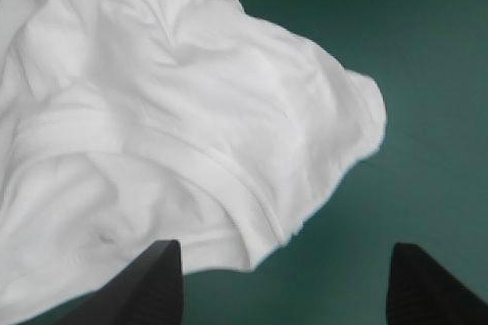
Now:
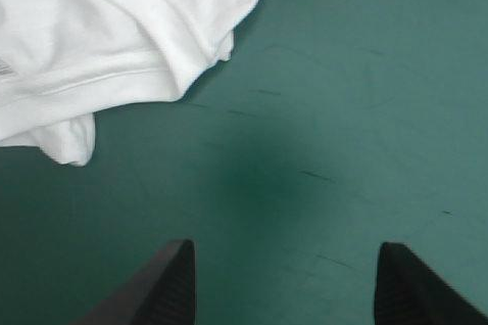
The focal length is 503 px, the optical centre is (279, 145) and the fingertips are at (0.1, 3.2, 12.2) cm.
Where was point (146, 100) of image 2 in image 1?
[221, 267]
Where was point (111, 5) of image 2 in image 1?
[204, 193]
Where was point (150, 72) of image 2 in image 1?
[227, 245]
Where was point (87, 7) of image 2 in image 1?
[184, 193]
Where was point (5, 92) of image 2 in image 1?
[104, 254]
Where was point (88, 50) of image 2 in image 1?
[180, 228]
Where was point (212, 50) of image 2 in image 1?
[284, 234]
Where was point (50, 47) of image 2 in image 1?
[148, 222]
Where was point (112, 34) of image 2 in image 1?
[202, 217]
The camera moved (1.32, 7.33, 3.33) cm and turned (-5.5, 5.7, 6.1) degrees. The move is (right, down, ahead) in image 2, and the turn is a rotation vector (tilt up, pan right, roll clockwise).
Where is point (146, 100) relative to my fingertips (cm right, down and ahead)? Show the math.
Same point in image 1: (221, 267)
Lens distortion: small
Corrected for the turn = (221, 267) rotated by (5.5, -5.7, -6.1) degrees = (182, 226)
Disparity in y = 226 − 100 = 126 px
Pixels from centre = 226 − 145 = 81 px
Depth = (focal length × move down − pixels from centre × move ahead) ÷ disparity = (503 × 7.33 − 81 × 3.33) ÷ 126 = (3686.99 − 269.73) ÷ 126 = 3417.26 ÷ 126 = 27.1 cm
Right of the camera = (x − centre x) × depth ÷ focal length = (146 − 279) × 27.1 ÷ 503 = -7.2 cm
Down from the camera = (y − centre y) × depth ÷ focal length = (100 − 145) × 27.1 ÷ 503 = -2.4 cm
From the fingertips = (right, down, depth) − fingertips = (-7.2, -2.4, 27.1) − (0.1, 3.2, 12.2) = (-7.3, -5.6, 14.9) cm
Would closing now pinch that exact spot? no
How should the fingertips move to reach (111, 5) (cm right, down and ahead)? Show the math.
Same point in image 1: (204, 193)
Lens distortion: small
Corrected for the turn = (204, 193) rotated by (5.5, -5.7, -6.1) degrees = (156, 156)
Disparity in y = 156 − 5 = 151 px
Pixels from centre = 156 − 145 = 11 px
Depth = (focal length × move down − pixels from centre × move ahead) ÷ disparity = (503 × 7.33 − 11 × 3.33) ÷ 151 = (3686.99 − 36.63) ÷ 151 = 3650.36 ÷ 151 = 24.2 cm
Right of the camera ≈ -8.0 cm
Down from the camera ≈ -6.6 cm
From the fingertips = (right, down, depth) − fingertips = (-8.0, -6.6, 24.2) − (0.1, 3.2, 12.2) = (-8.1, -9.8, 12.0) cm
Would closing now pinch that exact spot? no
